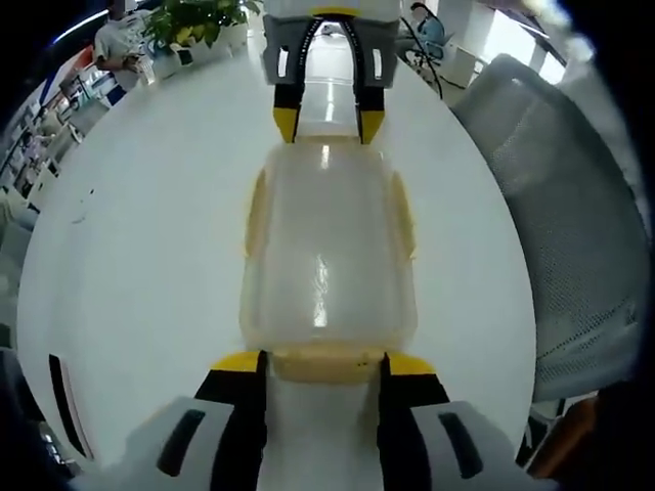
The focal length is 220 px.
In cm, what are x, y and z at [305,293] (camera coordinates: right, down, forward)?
(-1.1, 2.4, 12.8)

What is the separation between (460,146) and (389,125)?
0.097 m

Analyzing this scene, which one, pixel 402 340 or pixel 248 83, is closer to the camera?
pixel 402 340

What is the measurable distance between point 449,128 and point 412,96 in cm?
9.4

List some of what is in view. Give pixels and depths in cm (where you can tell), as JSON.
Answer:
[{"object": "round white table", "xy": [153, 255], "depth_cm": 14.5}, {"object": "side latches", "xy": [405, 216], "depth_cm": 15.3}, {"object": "yellow latch", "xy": [325, 362], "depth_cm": 10.5}, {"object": "potted plant", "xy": [194, 20]}, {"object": "person", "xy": [118, 42]}, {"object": "grey mesh office chair", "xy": [573, 235]}]

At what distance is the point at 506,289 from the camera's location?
13.7 centimetres

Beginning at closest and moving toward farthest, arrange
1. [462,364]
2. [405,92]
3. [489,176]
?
[462,364], [489,176], [405,92]

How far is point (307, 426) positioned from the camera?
0.101 metres

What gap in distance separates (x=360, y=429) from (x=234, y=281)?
0.128 meters

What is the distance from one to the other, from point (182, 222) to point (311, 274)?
4.90 inches

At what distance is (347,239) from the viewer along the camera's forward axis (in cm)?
14.1

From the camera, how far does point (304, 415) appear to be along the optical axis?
0.342ft

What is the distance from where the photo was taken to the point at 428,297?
0.135m

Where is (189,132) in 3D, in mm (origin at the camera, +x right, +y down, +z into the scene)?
(-183, -164, 219)

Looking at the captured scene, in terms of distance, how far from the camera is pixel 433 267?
14.4 cm

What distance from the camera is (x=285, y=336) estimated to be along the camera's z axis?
117 millimetres

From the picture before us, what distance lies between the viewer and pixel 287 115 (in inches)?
5.72

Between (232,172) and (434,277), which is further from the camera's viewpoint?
(232,172)
